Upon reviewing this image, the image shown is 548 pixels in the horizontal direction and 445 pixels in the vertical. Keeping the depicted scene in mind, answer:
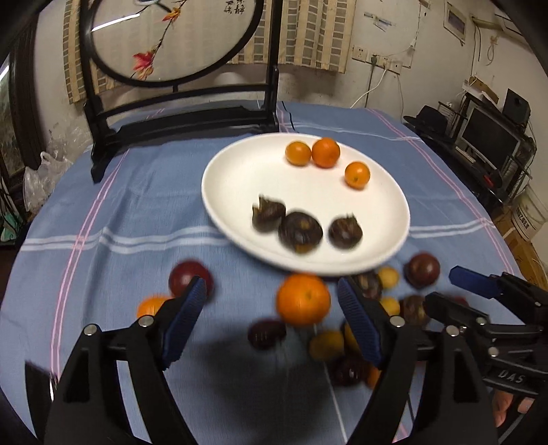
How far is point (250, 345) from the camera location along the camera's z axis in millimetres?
148

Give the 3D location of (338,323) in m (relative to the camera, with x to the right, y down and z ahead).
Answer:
(0.058, 0.086, 0.162)

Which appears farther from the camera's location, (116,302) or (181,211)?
(181,211)

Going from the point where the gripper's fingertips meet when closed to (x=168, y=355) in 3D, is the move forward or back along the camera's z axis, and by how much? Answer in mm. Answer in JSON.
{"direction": "back", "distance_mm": 70}

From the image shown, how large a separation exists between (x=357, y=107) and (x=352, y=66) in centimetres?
24.3

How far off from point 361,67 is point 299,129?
0.859 m

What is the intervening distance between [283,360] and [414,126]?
1.363m

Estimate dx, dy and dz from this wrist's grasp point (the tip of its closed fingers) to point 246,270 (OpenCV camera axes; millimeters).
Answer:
(-23, 8, 62)

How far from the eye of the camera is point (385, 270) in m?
0.179

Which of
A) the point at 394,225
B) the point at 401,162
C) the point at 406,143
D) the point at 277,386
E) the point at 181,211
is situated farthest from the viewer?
the point at 406,143

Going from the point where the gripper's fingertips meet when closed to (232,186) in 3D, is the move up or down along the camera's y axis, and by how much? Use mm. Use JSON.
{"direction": "up", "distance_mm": 84}

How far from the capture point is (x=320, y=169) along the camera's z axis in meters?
0.307

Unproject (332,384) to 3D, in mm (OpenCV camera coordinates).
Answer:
(48, 126, 126)

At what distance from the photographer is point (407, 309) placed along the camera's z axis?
15.1 cm

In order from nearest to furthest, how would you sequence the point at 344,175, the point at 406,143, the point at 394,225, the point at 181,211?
the point at 394,225 < the point at 181,211 < the point at 344,175 < the point at 406,143

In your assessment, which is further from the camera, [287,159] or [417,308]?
[287,159]

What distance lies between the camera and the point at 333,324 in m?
0.162

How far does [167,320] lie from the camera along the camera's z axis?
0.072m

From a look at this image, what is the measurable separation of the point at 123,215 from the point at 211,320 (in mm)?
178

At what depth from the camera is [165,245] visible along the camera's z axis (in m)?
0.202

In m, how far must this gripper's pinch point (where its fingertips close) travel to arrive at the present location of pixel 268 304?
0.054

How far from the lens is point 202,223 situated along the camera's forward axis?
8.71 inches

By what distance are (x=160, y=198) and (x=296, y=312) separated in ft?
0.731

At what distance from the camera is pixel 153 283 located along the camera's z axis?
0.567 ft

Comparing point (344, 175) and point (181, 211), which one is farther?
point (344, 175)

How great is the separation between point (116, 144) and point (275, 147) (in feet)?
1.029

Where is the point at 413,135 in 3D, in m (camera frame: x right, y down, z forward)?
(0.410, -0.259, 0.465)
